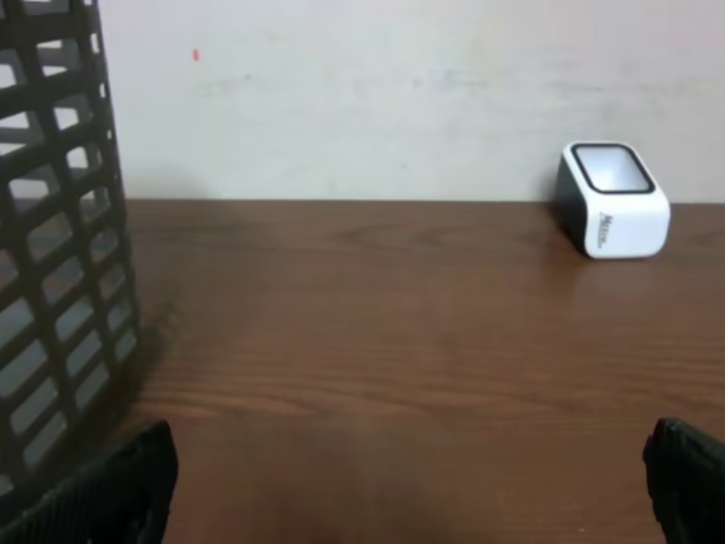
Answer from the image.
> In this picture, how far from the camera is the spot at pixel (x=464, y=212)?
58.9 cm
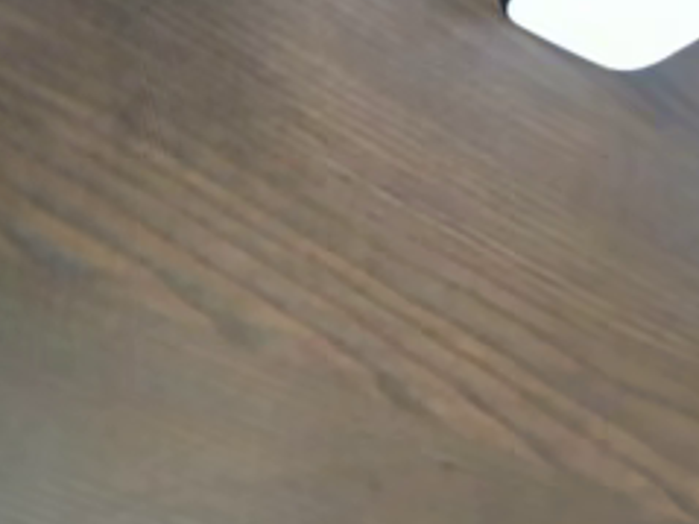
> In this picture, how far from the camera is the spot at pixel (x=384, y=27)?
46.3 cm
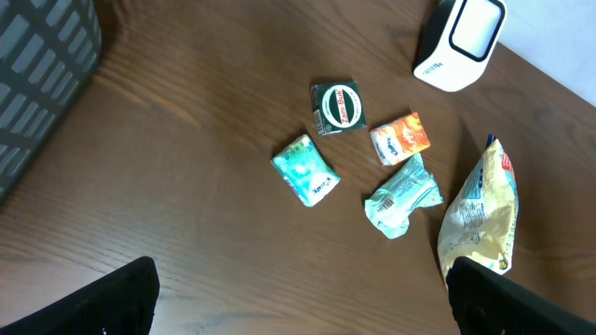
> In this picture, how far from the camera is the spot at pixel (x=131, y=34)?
33.4 cm
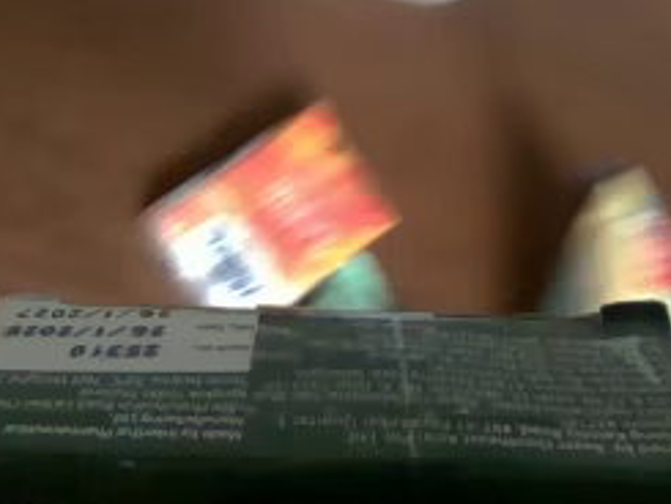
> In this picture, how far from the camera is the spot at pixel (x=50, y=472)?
6.4 cm
